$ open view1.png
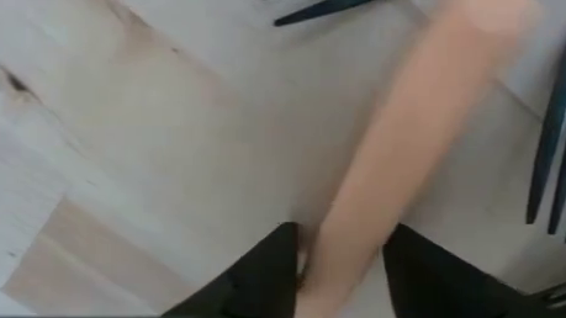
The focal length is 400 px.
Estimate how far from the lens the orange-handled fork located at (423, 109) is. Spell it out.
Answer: Nine centimetres
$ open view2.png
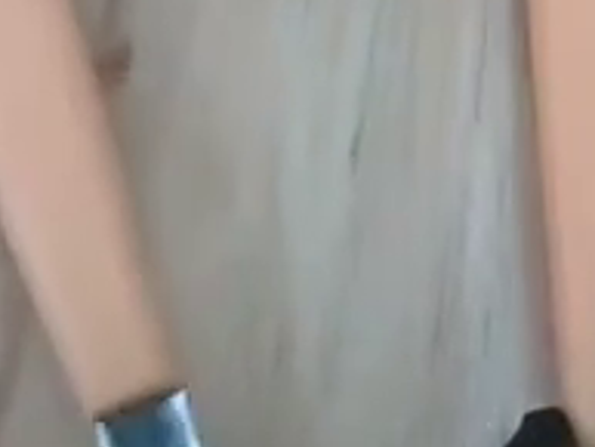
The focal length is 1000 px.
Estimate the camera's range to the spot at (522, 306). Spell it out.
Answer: Eleven centimetres
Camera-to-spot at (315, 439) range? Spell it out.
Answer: Eleven centimetres
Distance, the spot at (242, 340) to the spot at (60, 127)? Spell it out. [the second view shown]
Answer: Three centimetres
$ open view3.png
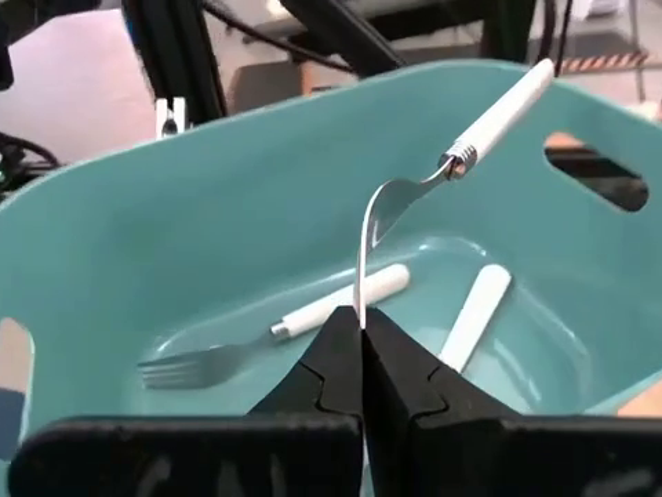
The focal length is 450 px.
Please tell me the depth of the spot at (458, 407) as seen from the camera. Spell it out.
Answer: Six centimetres
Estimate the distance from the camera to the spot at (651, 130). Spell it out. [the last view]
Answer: Nineteen centimetres
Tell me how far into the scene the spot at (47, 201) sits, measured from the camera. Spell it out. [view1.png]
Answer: Ten centimetres
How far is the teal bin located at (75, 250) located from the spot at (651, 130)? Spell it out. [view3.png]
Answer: Twenty-six centimetres
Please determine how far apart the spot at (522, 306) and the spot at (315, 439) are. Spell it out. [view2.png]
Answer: Three centimetres
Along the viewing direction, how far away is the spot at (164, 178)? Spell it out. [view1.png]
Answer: Ten centimetres
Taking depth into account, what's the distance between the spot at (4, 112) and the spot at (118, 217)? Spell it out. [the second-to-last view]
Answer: Two centimetres
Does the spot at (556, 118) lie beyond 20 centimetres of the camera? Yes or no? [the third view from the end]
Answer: No
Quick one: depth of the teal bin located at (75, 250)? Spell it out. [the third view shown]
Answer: Twenty-one centimetres
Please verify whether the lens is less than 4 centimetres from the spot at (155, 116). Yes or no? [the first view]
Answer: No
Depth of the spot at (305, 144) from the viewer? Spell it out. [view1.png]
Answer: Nine centimetres
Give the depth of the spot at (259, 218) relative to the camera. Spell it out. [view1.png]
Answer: Ten centimetres
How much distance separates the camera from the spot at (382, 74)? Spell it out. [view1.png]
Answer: Nine centimetres
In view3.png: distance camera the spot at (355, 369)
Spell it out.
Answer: Seven centimetres
